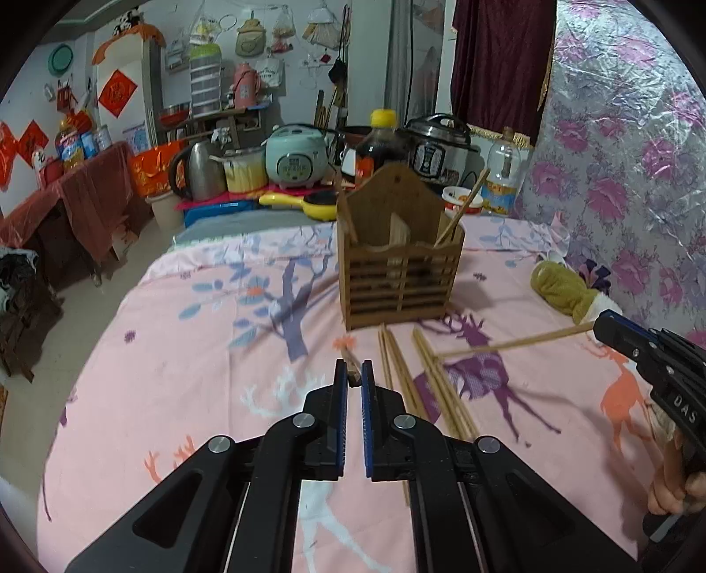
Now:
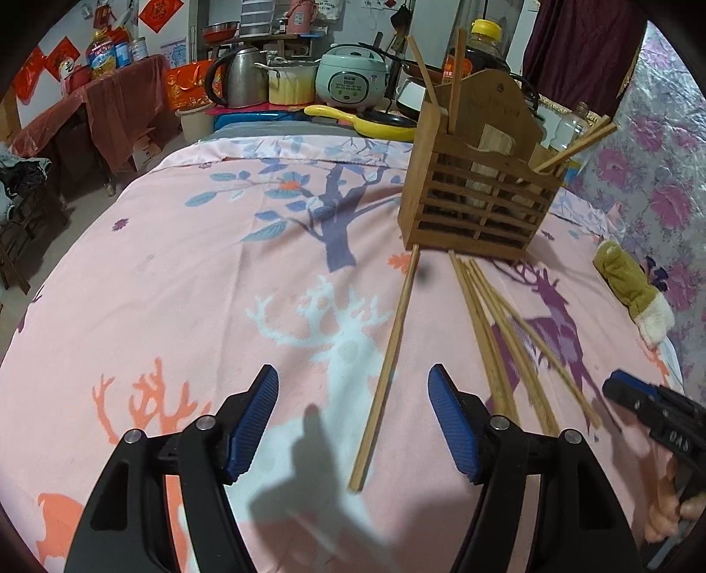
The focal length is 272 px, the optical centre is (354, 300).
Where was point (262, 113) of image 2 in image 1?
[225, 204]
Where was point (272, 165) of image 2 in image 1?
[238, 271]
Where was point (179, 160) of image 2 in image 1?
[162, 270]
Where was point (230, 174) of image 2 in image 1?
[208, 284]
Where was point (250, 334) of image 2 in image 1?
[245, 413]
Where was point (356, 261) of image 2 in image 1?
[308, 351]
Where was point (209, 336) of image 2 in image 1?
[219, 417]
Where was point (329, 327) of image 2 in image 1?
[294, 401]
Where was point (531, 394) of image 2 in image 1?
[449, 424]
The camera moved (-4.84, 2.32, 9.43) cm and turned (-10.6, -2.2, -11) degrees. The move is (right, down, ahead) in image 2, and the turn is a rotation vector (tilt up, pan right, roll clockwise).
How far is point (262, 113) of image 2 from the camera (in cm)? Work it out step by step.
Same point in image 1: (225, 204)
Lens distortion: too large to triangulate
Estimated depth ≈ 63.8 cm
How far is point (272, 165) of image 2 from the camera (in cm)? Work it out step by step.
Same point in image 1: (238, 271)
Lens distortion: too large to triangulate
Estimated depth ≈ 34.6 cm
